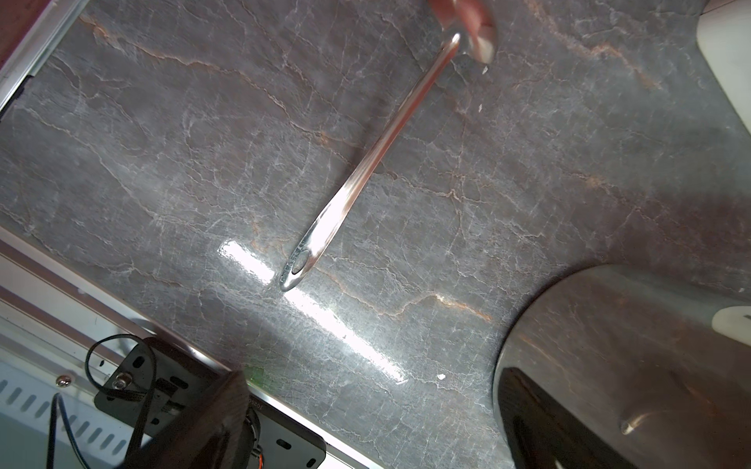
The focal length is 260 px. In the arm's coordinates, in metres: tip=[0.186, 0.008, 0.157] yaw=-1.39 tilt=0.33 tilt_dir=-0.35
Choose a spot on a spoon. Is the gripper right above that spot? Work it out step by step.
Spoon: at (370, 162)
Spot straight below the gripper: (345, 260)
Gap right in the picture ≈ 0.023 m
Gap up in the picture ≈ 0.081 m
Picture right, in the arm's axes = (cos(yaw), sin(yaw)) = (cos(-1.39), sin(-1.39)) = (0.180, -0.984)
Picture up, in the arm's axes = (-sin(yaw), cos(yaw)) = (0.984, 0.180)
Move = gap right × picture right + gap up × picture up = 0.023 × (0.180, -0.984) + 0.081 × (0.984, 0.180) = (0.084, -0.008) m
Target = tip + move = (0.186, 0.008) + (0.084, -0.008) = (0.270, 0.000) m
Length of the move = √(0.084² + (-0.008)²) = 0.084 m
Lined up (within 0.02 m)? 0.084 ≥ 0.02, so no
